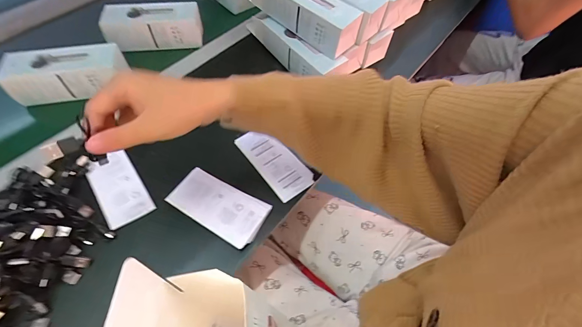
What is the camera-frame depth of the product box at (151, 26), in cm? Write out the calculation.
Edges: (99, 28), (202, 24)
Physical size across the view ≈ 19.1 cm
Size in the image = √((202 − 99)² + (28 − 24)²) = 103 px
Focal length ≈ 300 px
Depth = focal length × physical size ÷ size in the image = 300 × 19.1 ÷ 103 = 55.6 cm
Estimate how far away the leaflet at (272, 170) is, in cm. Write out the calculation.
Edges: (251, 132), (301, 192)
Physical size across the view ≈ 11.7 cm
Size in the image = √((301 − 251)² + (192 − 132)²) = 78 px
Depth = focal length × physical size ÷ size in the image = 300 × 11.7 ÷ 78 = 45.0 cm
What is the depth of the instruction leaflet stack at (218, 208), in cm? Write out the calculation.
Edges: (182, 180), (259, 230)
Physical size across the view ≈ 12.0 cm
Size in the image = √((259 − 182)² + (230 − 180)²) = 92 px
Depth = focal length × physical size ÷ size in the image = 300 × 12.0 ÷ 92 = 39.1 cm
